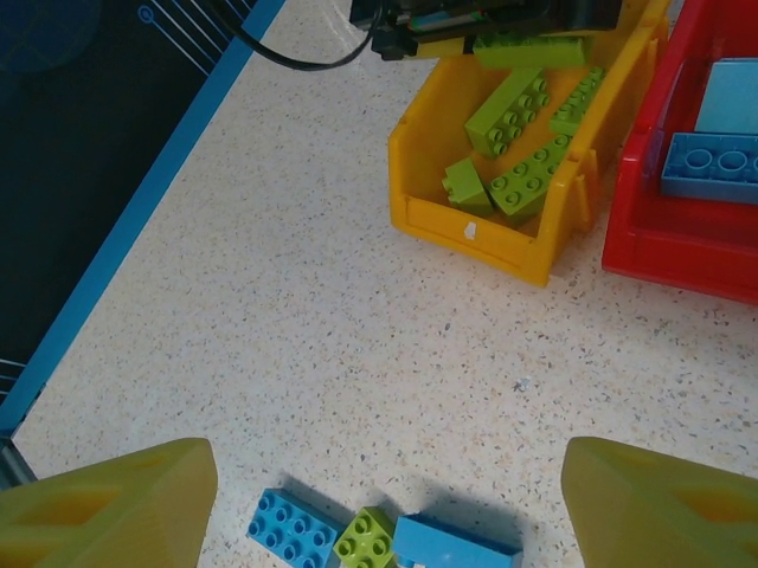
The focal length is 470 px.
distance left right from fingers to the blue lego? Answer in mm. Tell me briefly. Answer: Maybe 56 millimeters left.
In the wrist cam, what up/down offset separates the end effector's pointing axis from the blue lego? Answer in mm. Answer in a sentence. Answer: Offset is 191 millimeters down.
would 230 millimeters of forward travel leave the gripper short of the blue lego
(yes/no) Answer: No
